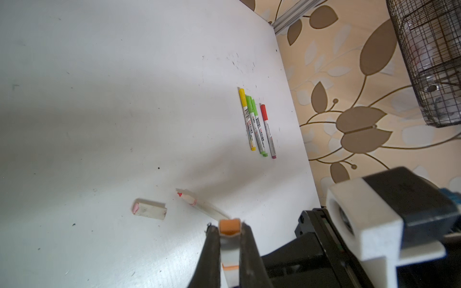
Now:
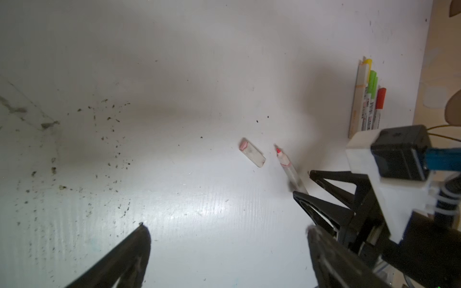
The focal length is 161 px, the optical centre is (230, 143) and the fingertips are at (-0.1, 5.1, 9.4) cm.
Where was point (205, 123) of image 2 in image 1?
[75, 207]
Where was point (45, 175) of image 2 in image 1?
out of view
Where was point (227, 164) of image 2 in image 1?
[122, 233]
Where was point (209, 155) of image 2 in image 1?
[92, 237]
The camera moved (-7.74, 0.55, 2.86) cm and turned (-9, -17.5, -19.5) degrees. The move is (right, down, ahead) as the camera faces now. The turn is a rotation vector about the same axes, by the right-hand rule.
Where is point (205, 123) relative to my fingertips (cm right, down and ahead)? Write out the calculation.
Match in image 1: (75, 207)
Lens distortion: small
Without the rotation = (75, 207) rotated by (9, 17.5, 19.5) degrees = (146, 134)
Parallax in x = 146 - 205 = -59 px
Pixels from centre = 146 - 230 = -84 px
Depth = (focal length · move right - pixels from centre · move ahead) / parallax = (161 · (-7.74) - (-84) · 2.86) / (-59) = (-1246.14 - (-240.24)) / (-59) = -1005.9 / (-59) = 17.0 cm
Right of the camera = (x - centre x) · depth / focal length = (205 - 230) · 17.0 / 161 = -2.6 cm
Down from the camera = (y - centre y) · depth / focal length = (123 - 143) · 17.0 / 161 = -2.1 cm
From the fingertips = (right, down, depth) - fingertips = (-2.6, -2.1, 17.0) - (-0.1, 5.1, 9.4) = (-2.5, -7.2, 7.6) cm
Would the fingertips close on that exact spot? no
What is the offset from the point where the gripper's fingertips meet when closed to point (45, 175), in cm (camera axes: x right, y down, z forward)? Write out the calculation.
Match in image 1: out of view, so can't triangulate
Estimated depth ≈ 11.9 cm
Right of the camera ≈ -13.7 cm
Down from the camera ≈ 2.2 cm
From the fingertips = (right, down, depth) - fingertips = (-13.7, 2.2, 11.9) - (-0.1, 5.1, 9.4) = (-13.6, -2.9, 2.5) cm
Would the fingertips close on that exact spot? no
